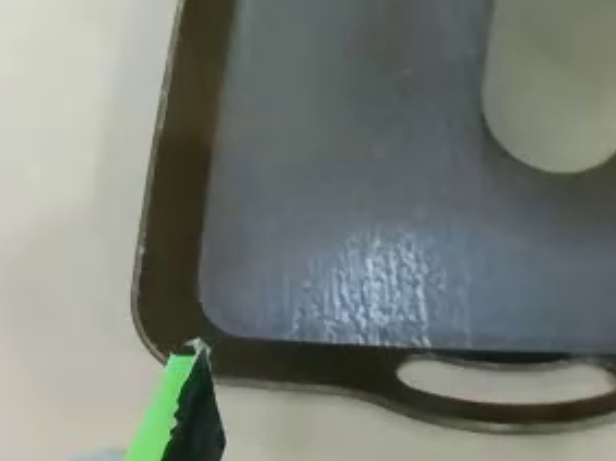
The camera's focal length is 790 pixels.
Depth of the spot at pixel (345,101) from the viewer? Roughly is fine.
33 cm.
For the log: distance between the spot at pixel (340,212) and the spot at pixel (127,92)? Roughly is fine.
11 cm.
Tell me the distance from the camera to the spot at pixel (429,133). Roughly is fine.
32 cm.
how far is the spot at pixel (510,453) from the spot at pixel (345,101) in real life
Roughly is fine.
16 cm.
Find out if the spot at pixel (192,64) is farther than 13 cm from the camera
Yes.
